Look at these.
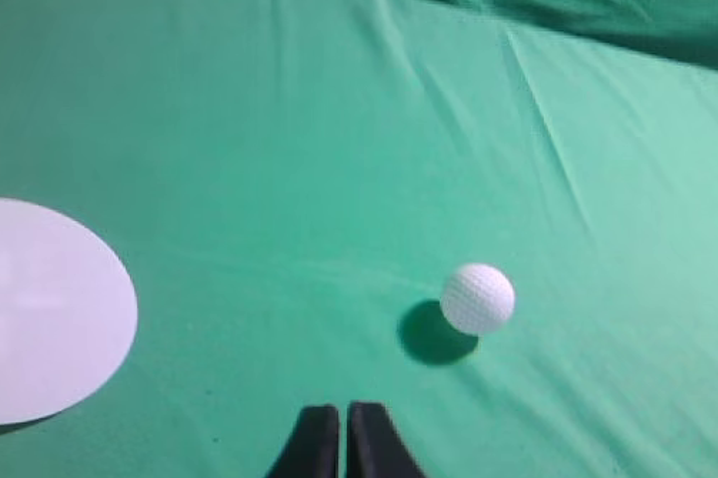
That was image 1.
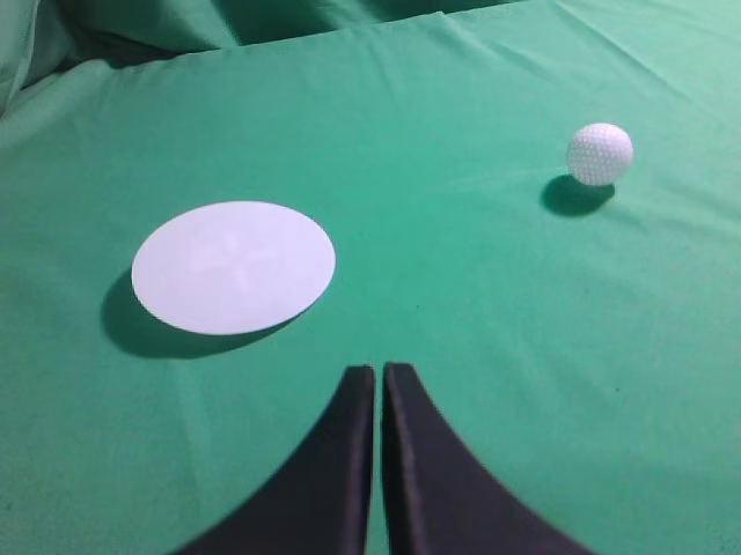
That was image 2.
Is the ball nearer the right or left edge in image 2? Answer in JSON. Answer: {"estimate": "right"}
